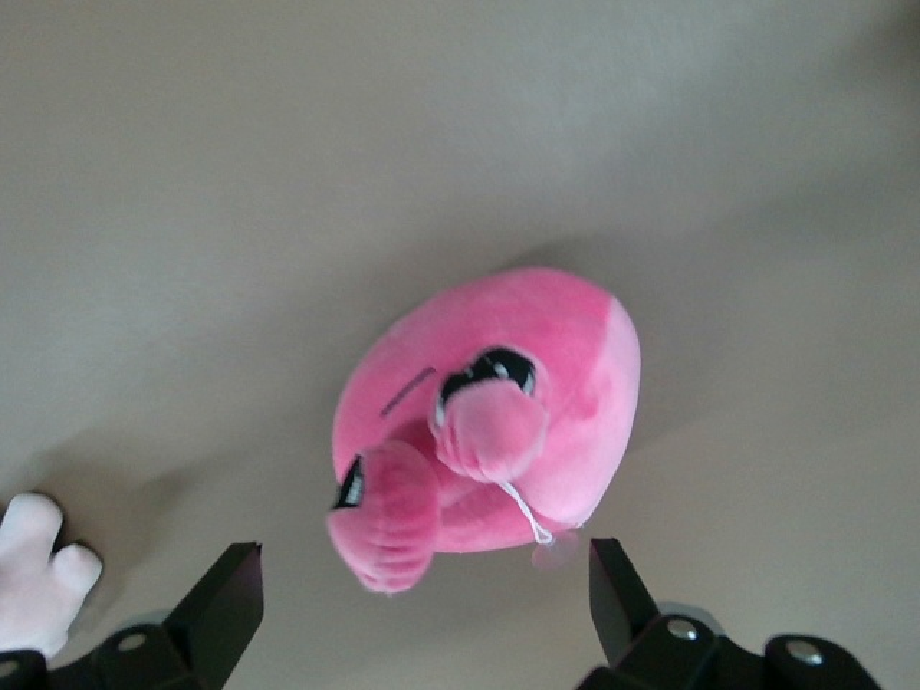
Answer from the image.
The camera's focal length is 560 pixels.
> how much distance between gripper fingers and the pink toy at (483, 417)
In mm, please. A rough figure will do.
50 mm
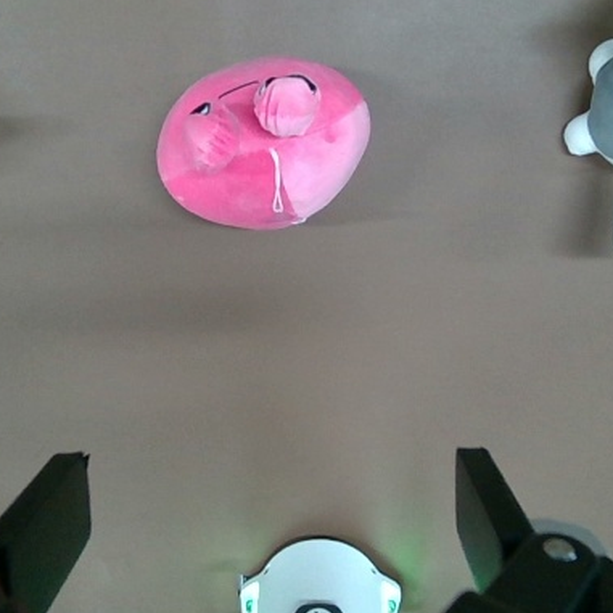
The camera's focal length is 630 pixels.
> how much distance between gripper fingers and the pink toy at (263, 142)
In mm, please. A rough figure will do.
343 mm
